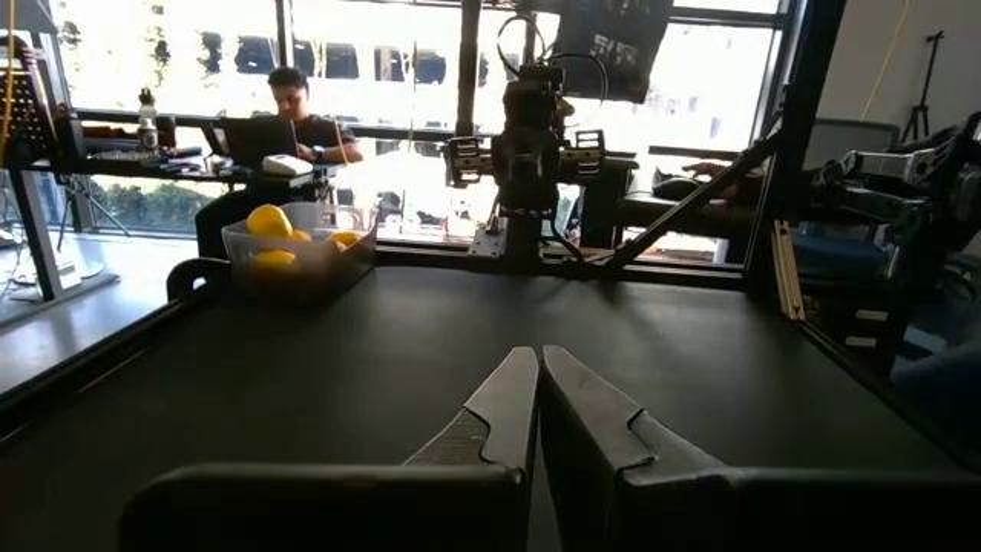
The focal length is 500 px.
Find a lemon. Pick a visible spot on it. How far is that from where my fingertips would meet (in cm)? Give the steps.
Where the fingertips would meet: pixel (541, 367), depth ≈ 11.0 cm
Lemon: pixel (267, 223), depth ≈ 60.3 cm
Forward = object depth - fingertip depth = 60.3 - 11.0 = 49.3 cm
Right of the fingertips ≈ -28.8 cm
Down from the fingertips ≈ -9.0 cm
Distance = √(forward² + right² + down²) = √(49.3² + (-28.8)² + (-9.0)²) = 57.8 cm
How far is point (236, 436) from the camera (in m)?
0.363
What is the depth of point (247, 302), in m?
0.588
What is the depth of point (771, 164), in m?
0.696
